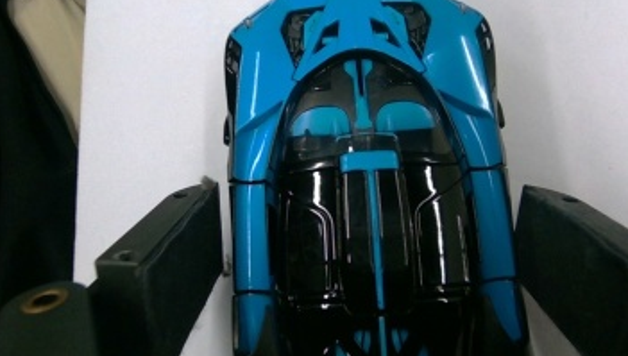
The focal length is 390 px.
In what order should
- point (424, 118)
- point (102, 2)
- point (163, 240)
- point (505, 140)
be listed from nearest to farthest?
point (163, 240) → point (424, 118) → point (505, 140) → point (102, 2)

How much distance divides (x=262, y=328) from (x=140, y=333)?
0.020m

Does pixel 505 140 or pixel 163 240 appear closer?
pixel 163 240

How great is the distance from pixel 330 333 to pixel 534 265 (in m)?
0.045

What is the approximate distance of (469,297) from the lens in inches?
2.68

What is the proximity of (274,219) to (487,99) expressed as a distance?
0.056 m

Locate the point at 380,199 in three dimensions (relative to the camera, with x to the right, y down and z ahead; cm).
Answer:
(1.1, 0.4, 6.6)

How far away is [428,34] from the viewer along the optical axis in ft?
0.313

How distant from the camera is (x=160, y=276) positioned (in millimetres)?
65

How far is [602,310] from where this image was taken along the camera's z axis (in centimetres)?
6.2

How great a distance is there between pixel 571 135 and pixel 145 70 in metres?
0.132

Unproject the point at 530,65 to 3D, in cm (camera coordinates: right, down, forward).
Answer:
(6.6, -3.4, 11.5)

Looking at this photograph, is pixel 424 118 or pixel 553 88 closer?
pixel 424 118

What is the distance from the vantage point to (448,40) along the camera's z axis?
0.092 meters

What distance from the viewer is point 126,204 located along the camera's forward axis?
0.117 m

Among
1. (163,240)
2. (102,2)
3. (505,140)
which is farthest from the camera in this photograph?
(102,2)

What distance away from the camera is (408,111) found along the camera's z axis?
8.9cm

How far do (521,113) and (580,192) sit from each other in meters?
0.028

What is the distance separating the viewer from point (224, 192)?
0.109 meters

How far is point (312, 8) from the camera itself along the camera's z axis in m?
0.103

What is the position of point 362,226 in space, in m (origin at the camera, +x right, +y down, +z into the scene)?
(0.008, 0.008, 0.066)

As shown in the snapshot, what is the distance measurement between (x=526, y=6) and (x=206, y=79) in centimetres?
10.4
